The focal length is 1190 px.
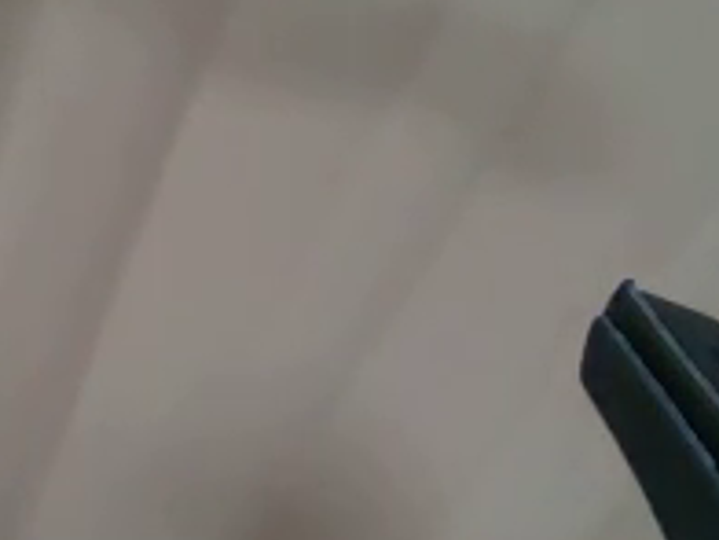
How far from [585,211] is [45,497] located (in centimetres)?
45.5

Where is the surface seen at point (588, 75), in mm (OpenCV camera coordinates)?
(120, -105, 717)

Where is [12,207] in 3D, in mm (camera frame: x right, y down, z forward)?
(-210, -39, 712)

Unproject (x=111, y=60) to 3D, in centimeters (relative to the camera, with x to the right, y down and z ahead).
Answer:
(-13.5, -11.5, 65.3)

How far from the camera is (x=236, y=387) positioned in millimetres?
857

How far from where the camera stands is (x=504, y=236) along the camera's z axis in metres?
0.789

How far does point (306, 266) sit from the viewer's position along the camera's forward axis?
0.788 metres

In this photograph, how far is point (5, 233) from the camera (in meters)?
0.725

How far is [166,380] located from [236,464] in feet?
0.354

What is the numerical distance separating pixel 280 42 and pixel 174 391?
0.296 m

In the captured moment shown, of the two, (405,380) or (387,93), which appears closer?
(387,93)

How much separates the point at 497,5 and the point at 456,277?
0.195 meters

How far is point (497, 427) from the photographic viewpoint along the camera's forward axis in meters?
0.897

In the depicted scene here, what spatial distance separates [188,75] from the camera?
66.8 centimetres

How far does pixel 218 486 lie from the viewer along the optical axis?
92.8 centimetres

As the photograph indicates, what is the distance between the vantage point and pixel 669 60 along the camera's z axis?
0.718 meters

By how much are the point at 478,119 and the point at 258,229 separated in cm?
14.4

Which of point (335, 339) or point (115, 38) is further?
point (335, 339)

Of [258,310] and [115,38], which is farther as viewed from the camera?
[258,310]

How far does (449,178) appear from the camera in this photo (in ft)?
2.469

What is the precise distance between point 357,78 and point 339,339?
21.0cm
